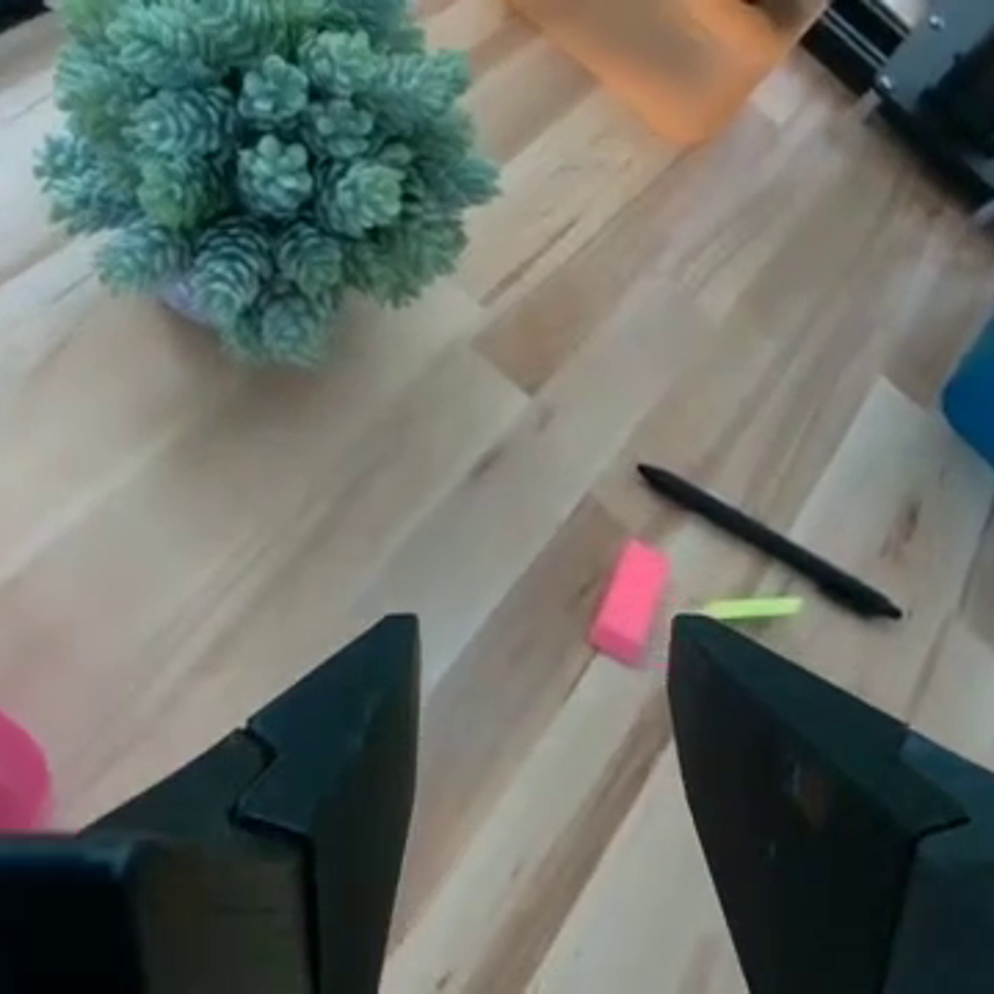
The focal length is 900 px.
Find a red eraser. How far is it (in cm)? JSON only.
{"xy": [641, 570], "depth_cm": 38.3}
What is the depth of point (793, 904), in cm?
7.5
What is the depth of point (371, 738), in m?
0.074
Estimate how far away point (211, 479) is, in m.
0.340
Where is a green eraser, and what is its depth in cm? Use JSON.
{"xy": [752, 608], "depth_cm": 38.0}
